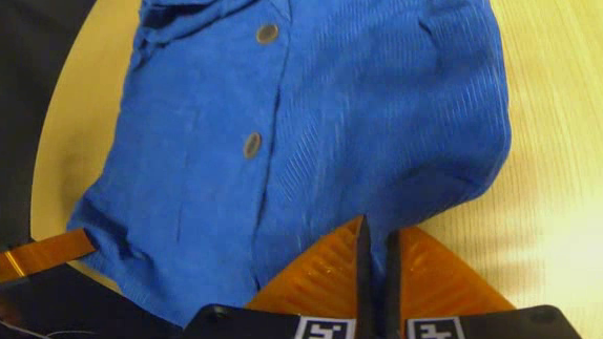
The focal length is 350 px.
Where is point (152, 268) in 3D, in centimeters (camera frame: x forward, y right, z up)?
(27.9, -13.8, -10.8)

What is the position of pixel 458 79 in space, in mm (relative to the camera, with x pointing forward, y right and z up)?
(176, 92, 58)

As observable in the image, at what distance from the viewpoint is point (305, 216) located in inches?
8.58

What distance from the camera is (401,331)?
78 millimetres

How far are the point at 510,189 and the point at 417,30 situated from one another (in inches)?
5.45

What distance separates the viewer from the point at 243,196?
0.25m

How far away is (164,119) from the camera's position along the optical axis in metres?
0.32

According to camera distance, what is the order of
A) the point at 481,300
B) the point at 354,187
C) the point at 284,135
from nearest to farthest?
1. the point at 481,300
2. the point at 354,187
3. the point at 284,135

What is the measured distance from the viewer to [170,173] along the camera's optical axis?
29.5 cm

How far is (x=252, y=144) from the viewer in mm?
254

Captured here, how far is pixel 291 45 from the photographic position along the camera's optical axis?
0.26 meters

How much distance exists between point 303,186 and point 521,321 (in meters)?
0.17

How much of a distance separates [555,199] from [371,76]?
0.15 meters

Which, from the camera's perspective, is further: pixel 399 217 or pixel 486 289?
pixel 399 217

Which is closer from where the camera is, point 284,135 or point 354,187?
point 354,187

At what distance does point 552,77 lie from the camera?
16.6cm

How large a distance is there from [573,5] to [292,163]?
0.825ft

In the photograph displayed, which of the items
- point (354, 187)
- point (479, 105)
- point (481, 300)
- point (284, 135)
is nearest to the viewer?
point (481, 300)

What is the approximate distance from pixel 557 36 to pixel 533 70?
0.04 meters

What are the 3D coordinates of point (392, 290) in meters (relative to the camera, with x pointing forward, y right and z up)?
(0.103, 0.027, -0.046)

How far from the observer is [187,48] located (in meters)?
0.33

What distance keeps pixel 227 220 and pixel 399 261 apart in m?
0.16
